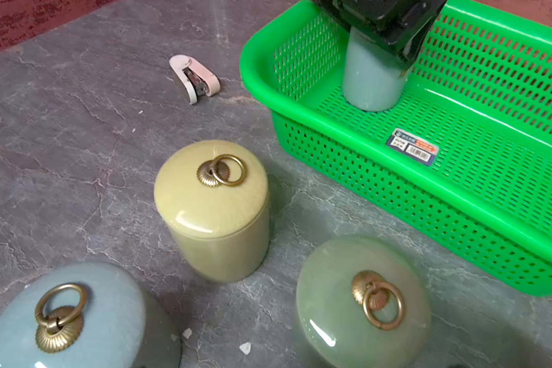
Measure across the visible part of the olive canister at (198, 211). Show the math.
True size ≈ 7.4 cm
Endpoints: (158, 211), (268, 211)
Size in the image = 268 − 158 = 110 px
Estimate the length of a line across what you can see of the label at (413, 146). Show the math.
True size ≈ 5.5 cm
Endpoints: (391, 135), (435, 157)
Size in the image = √((435 − 391)² + (157 − 135)²) = 49 px
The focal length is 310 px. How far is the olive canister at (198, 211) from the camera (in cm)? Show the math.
Distance from the camera = focal length × true size / size in the image = 310 × 7.4 / 110 = 20.9 cm
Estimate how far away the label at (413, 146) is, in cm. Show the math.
Distance from the camera = focal length × true size / size in the image = 310 × 5.5 / 49 = 34.8 cm
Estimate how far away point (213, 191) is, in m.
0.21
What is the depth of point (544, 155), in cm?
36.4
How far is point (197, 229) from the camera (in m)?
0.20
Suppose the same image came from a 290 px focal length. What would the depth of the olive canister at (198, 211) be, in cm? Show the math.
Distance from the camera = focal length × true size / size in the image = 290 × 7.4 / 110 = 19.5 cm
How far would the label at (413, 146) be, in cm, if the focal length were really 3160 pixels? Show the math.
Distance from the camera = focal length × true size / size in the image = 3160 × 5.5 / 49 = 354.7 cm
